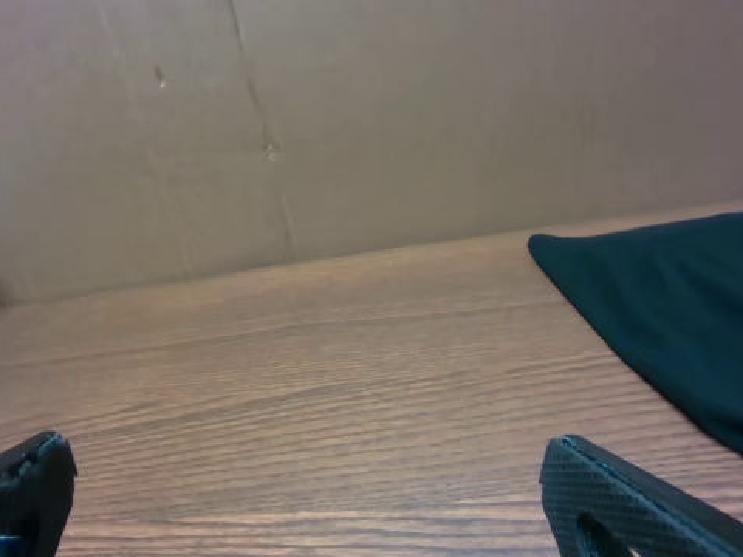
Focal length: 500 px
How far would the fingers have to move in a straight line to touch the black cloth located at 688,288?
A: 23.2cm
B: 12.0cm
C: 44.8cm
C
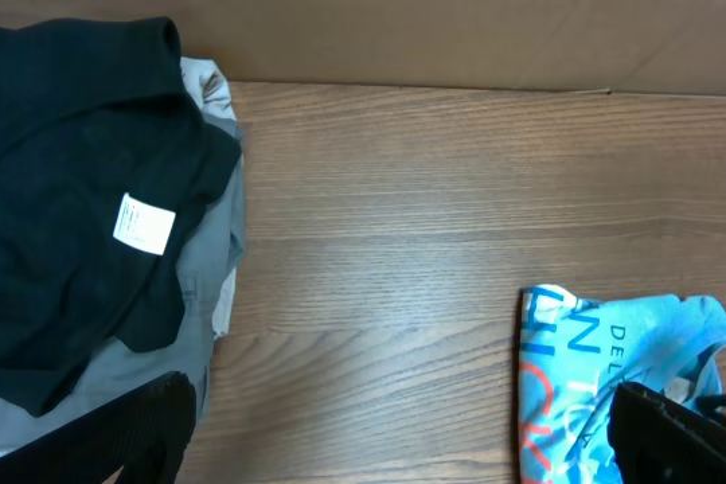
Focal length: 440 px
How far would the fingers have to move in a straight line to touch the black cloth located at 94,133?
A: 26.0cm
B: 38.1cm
A
